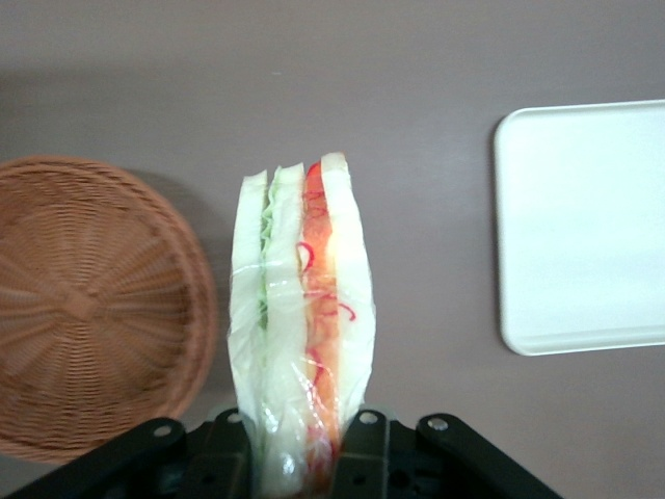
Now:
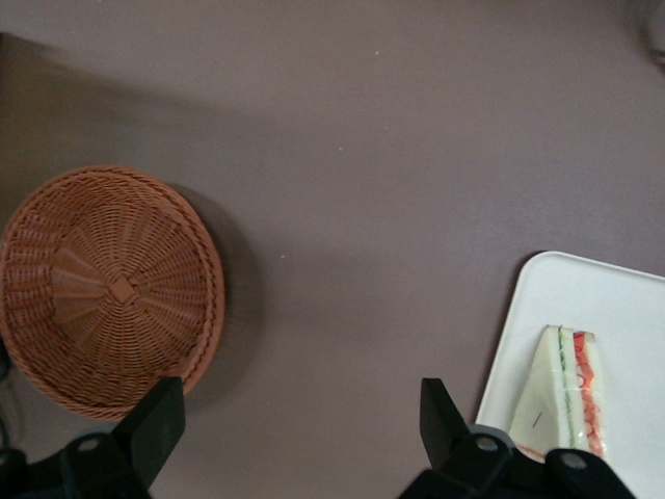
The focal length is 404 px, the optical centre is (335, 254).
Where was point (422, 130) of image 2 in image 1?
[354, 27]
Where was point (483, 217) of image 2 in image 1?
[443, 99]
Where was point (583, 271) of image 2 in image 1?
[550, 122]
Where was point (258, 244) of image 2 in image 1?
[219, 203]
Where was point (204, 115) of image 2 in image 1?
[107, 79]
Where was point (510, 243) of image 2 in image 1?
[476, 117]
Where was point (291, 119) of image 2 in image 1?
[210, 54]
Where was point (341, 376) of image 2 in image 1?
hidden
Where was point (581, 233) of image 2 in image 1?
[537, 86]
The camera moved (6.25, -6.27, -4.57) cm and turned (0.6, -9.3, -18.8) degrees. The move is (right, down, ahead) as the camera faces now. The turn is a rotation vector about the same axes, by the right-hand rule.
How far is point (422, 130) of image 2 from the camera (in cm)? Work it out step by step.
Same point in image 1: (354, 27)
Lens distortion: small
Corrected for the turn = (354, 27) rotated by (-0.6, 9.3, 18.8) degrees = (494, 54)
Shift in y = 54 - 130 = -76 px
Pixels from centre = 54 - 254 = -200 px
Depth = (focal length * move down - pixels from centre * move ahead) / shift = (404 * (-6.27) - (-200) * (-4.57)) / (-76) = (-2533.08 - 914) / (-76) = -3447.08 / (-76) = 45.4 cm
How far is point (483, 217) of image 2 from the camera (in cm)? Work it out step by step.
Same point in image 1: (443, 99)
Lens distortion: small
Corrected for the turn = (443, 99) rotated by (-0.6, 9.3, 18.8) degrees = (563, 150)
Shift in x = 563 - 483 = 80 px
Pixels from centre = 563 - 335 = 228 px
Depth = (focal length * move right - pixels from centre * move ahead) / shift = (404 * 6.25 - 228 * (-4.57)) / 80 = (2525 - (-1041.96)) / 80 = 3566.96 / 80 = 44.6 cm
